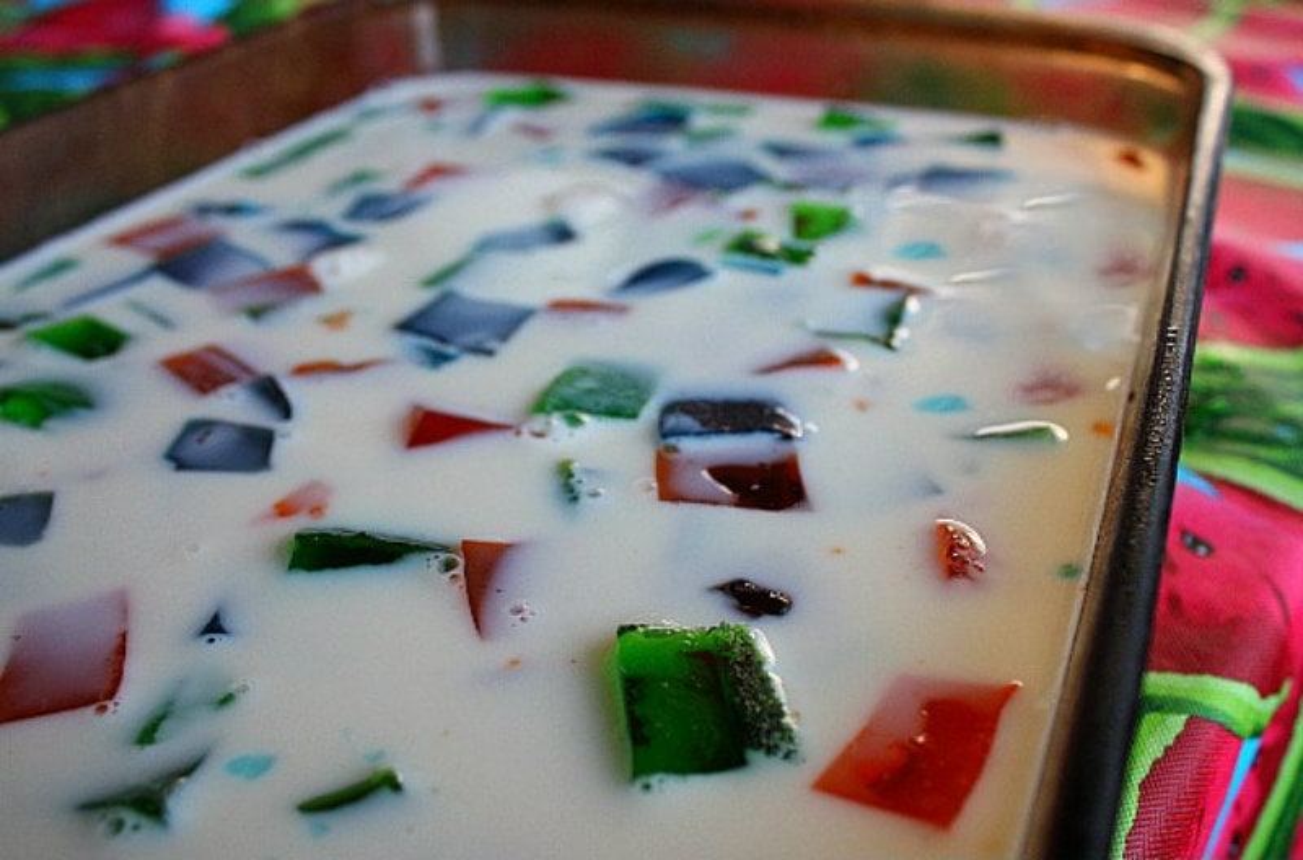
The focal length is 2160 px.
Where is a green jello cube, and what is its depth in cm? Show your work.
Location: (699, 699)
Endpoints: (618, 670), (795, 733)
Span in pixels = sqrt((795 - 618)^2 + (733 - 670)^2) = 188 px
Actual span: about 1.9 cm
Distance from the camera = focal length * actual span / span in pixels = 2160 * 1.9 / 188 = 21.8 cm
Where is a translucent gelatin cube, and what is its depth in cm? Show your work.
Location: (921, 748)
Endpoints: (841, 797), (1018, 684)
Span in pixels = sqrt((1018 - 841)^2 + (797 - 684)^2) = 210 px
Actual span: about 2.1 cm
Distance from the camera = focal length * actual span / span in pixels = 2160 * 2.1 / 210 = 21.6 cm
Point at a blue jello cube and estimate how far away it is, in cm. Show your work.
Location: (466, 323)
Endpoints: (399, 323), (528, 318)
Span in pixels = sqrt((528 - 399)^2 + (323 - 318)^2) = 129 px
Actual span: about 1.8 cm
Distance from the camera = focal length * actual span / span in pixels = 2160 * 1.8 / 129 = 30.1 cm
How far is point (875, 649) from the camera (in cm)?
22.8
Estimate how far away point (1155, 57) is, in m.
0.371
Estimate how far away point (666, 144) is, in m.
0.385
